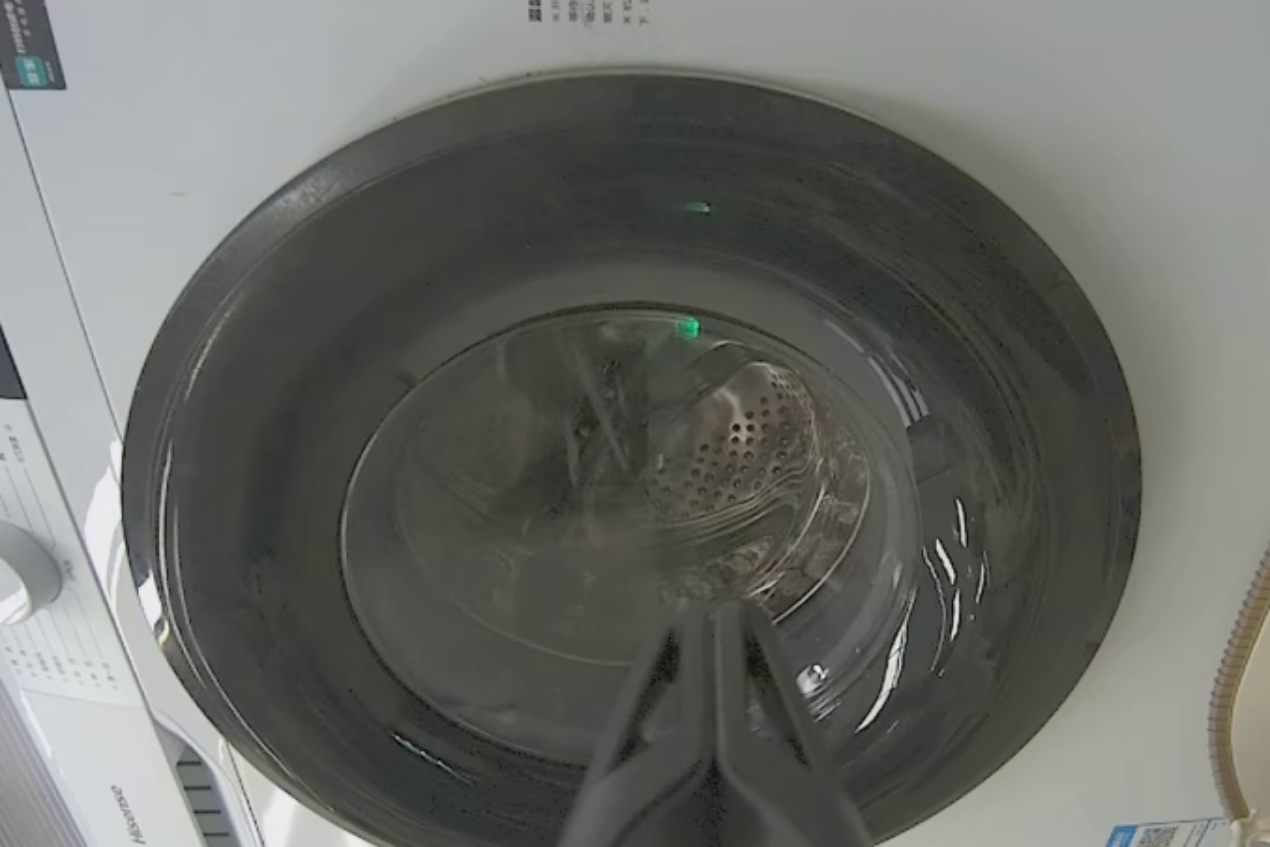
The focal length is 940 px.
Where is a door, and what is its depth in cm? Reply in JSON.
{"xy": [274, 362], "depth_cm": 38.5}
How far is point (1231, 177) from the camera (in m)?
0.391
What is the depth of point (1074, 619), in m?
0.480
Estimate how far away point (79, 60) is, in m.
0.344
